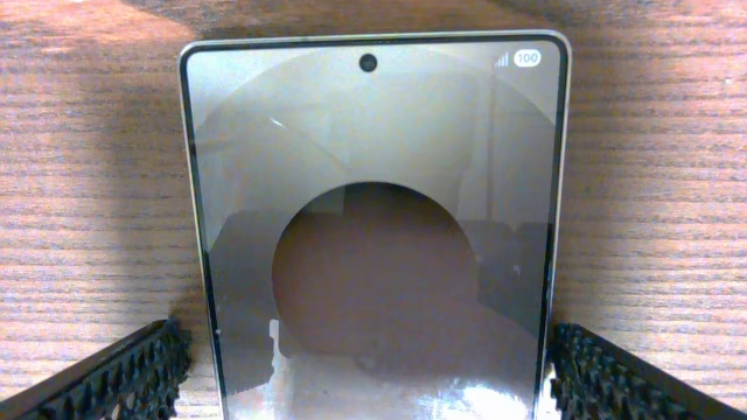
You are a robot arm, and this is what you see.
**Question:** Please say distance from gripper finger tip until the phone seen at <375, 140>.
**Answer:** ~5.1 centimeters

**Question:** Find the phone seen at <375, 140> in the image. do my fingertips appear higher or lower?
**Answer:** lower

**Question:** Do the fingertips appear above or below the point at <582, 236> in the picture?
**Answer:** below

